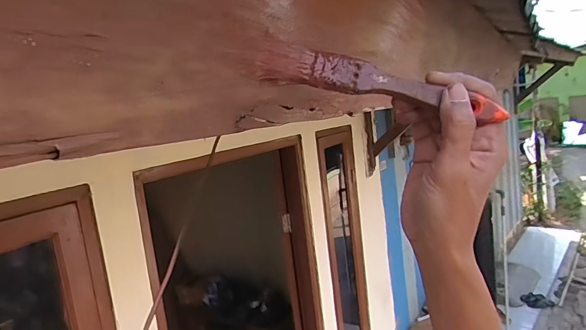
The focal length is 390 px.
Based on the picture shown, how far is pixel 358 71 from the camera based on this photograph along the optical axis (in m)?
0.26

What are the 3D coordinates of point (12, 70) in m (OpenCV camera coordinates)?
(-0.097, -0.033, 0.136)

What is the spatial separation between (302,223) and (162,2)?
187.4cm

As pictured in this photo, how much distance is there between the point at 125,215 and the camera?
1136mm

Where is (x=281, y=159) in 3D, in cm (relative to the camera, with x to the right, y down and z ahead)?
(-5.8, -3.0, 200.1)

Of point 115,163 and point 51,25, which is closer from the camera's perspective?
point 51,25

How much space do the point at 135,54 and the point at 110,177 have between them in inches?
40.25

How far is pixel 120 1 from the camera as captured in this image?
162 millimetres

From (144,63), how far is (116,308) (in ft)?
3.65

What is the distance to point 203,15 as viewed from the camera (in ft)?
0.66

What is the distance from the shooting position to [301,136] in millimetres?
1951

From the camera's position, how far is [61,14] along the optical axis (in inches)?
5.68

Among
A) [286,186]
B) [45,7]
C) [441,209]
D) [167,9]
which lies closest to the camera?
[45,7]

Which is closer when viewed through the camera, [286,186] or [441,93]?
[441,93]

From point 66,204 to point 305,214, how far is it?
1194 mm

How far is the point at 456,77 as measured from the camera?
26.0cm

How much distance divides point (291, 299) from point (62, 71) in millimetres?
2165

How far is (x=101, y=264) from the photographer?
3.516ft

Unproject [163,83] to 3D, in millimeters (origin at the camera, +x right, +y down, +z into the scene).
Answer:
(-63, -39, 189)

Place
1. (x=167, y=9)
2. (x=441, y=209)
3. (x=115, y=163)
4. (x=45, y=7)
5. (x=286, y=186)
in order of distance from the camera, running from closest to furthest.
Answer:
(x=45, y=7) → (x=167, y=9) → (x=441, y=209) → (x=115, y=163) → (x=286, y=186)

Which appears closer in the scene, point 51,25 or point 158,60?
point 51,25

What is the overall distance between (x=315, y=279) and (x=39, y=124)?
2.05 meters

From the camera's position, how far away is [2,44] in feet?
0.43
